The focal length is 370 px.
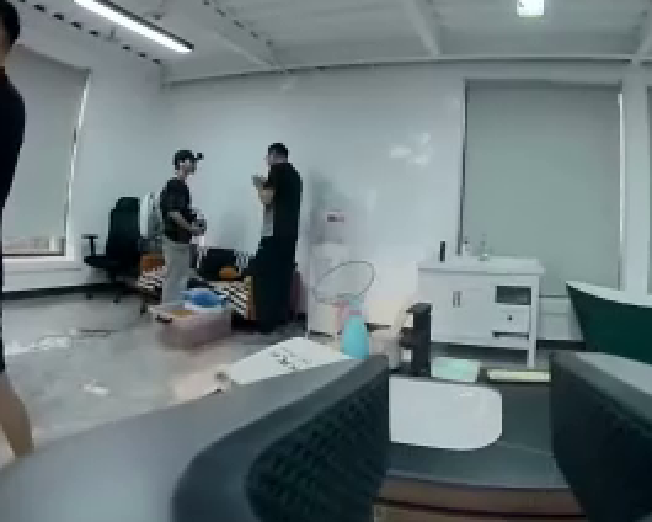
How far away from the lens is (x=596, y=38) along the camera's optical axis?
2.165 metres

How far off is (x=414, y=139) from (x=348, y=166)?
2.338ft

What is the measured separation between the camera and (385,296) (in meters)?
3.524

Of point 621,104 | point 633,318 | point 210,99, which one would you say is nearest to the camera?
point 633,318

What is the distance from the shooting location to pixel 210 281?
153.56 inches

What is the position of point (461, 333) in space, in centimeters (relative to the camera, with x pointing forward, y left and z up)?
(278.3, -100.9, -59.6)

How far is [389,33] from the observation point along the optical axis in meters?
2.968

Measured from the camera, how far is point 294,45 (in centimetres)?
357.4

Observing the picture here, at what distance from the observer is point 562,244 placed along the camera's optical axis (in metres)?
2.818

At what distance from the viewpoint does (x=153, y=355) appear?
2.912 m

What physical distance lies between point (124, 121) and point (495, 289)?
4.631m

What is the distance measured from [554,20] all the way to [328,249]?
2.854 m

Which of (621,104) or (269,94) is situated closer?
(621,104)

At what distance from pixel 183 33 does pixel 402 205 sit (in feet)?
9.492

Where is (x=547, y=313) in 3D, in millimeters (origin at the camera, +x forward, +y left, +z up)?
(2738, -1781, -518)

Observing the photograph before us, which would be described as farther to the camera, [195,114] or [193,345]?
[195,114]

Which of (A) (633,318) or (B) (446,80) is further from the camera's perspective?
(B) (446,80)

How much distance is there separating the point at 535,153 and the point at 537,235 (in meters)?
0.762

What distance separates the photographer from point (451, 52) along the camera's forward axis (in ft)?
9.262

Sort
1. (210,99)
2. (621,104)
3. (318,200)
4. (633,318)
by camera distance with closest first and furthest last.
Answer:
1. (633,318)
2. (621,104)
3. (318,200)
4. (210,99)

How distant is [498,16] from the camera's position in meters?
2.307

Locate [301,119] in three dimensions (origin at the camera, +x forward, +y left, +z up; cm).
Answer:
(381.4, 31.1, 145.0)

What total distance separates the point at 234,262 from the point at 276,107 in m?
1.719
